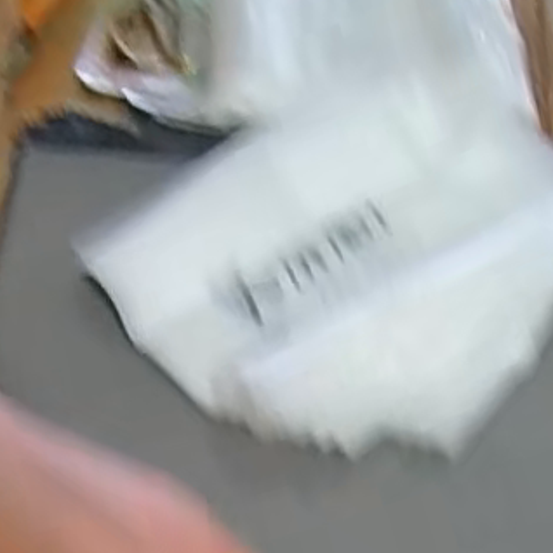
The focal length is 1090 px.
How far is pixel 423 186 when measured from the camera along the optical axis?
692 millimetres

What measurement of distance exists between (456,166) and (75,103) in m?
0.25

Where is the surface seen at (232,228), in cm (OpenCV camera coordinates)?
(-2.6, -2.8, 64.6)

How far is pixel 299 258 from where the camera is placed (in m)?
0.64

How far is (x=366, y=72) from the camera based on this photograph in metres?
0.74

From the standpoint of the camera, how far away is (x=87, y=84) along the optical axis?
713 mm

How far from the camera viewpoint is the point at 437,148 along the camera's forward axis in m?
0.71

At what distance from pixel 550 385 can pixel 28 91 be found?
0.41 meters

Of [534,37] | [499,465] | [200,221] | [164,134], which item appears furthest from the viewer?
[534,37]

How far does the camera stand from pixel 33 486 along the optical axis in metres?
0.27

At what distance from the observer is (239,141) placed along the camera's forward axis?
2.293 feet

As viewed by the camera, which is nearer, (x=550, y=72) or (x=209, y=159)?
(x=209, y=159)

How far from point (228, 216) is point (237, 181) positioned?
33mm

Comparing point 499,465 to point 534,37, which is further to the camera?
point 534,37

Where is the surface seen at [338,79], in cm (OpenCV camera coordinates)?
(4.2, -13.5, 74.1)

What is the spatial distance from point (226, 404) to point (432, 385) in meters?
0.10

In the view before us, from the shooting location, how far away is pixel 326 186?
2.250 feet

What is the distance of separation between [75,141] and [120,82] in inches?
2.14

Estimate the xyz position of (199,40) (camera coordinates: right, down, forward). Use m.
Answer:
(-0.056, -0.173, 0.789)

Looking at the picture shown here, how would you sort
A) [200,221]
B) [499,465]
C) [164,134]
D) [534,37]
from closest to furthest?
[499,465], [200,221], [164,134], [534,37]

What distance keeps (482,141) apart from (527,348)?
0.565ft

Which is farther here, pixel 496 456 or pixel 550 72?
pixel 550 72

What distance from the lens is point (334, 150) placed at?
704 mm
